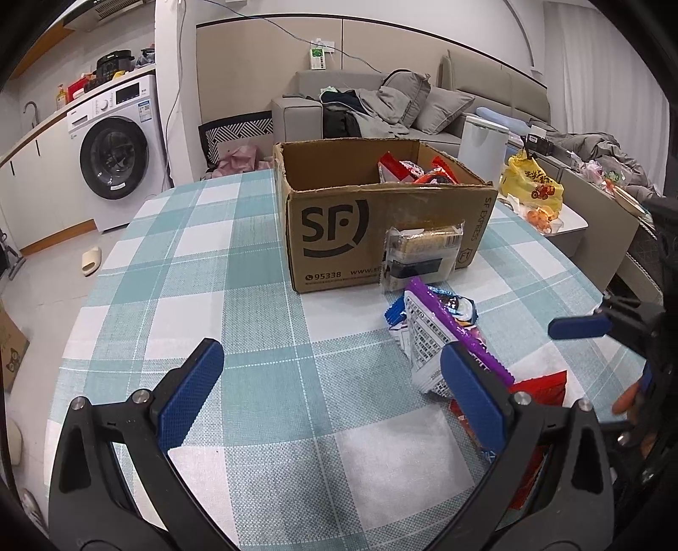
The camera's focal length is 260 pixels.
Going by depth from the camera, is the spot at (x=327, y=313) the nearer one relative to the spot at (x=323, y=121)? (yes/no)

yes

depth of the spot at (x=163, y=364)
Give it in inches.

approx. 7 in

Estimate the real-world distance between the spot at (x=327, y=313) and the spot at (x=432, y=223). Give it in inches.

approx. 5 in

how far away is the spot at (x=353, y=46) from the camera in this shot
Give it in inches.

approx. 59 in

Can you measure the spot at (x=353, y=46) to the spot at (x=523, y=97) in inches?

approx. 88 in

